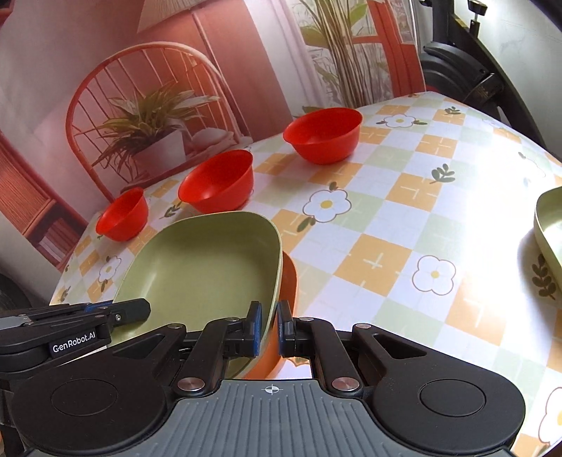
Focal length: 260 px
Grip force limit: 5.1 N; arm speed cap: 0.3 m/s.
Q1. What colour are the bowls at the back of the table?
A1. Bright red

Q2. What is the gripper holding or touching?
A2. The gripper is holding a green dish by its edge.

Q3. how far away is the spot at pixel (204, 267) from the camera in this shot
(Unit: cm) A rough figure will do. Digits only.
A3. 20

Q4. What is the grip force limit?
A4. 5.1 N

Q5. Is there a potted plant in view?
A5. Yes, on the left.

